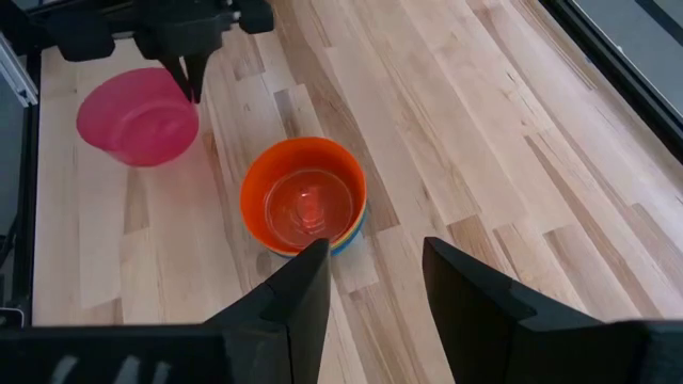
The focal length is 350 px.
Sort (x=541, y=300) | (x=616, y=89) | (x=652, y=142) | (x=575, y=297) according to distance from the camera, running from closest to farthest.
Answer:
(x=541, y=300) < (x=575, y=297) < (x=652, y=142) < (x=616, y=89)

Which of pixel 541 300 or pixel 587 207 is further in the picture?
pixel 587 207

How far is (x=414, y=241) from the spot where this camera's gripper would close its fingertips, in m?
0.27

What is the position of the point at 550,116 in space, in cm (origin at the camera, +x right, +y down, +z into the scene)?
(24.8, -9.4, 42.3)

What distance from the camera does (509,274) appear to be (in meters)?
0.35

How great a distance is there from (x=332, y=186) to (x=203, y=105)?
0.23m

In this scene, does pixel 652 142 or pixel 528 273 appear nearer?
pixel 528 273

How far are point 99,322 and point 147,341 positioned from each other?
0.42 meters

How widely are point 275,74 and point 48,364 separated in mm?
486

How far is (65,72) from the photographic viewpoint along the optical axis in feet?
1.68

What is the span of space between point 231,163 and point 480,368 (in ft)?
1.32

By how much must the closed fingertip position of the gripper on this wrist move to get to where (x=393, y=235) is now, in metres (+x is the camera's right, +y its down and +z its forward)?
(0.039, 0.027, 0.267)

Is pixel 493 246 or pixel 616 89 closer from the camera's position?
pixel 493 246

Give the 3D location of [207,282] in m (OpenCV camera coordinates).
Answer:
(-0.150, 0.094, 0.368)

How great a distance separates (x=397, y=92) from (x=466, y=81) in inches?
3.63

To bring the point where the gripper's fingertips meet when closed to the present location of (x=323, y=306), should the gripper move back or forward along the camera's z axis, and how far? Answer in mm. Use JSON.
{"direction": "back", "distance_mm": 18}

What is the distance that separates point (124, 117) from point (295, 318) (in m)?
0.45

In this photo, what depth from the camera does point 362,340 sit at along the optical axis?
33.6cm

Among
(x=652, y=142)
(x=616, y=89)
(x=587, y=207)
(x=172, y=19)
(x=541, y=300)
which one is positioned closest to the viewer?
(x=541, y=300)

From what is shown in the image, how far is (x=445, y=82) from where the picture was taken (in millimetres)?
455

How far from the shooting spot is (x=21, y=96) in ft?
1.60

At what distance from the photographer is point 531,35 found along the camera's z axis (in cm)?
47.9

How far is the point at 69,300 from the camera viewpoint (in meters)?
0.37

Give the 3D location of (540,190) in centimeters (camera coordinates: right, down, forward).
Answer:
(21.5, -0.4, 38.6)

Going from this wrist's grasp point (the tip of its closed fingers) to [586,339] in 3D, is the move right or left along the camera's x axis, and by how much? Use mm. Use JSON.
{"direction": "right", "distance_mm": 19}

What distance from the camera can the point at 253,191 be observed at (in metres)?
0.33

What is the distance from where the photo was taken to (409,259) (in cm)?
36.5
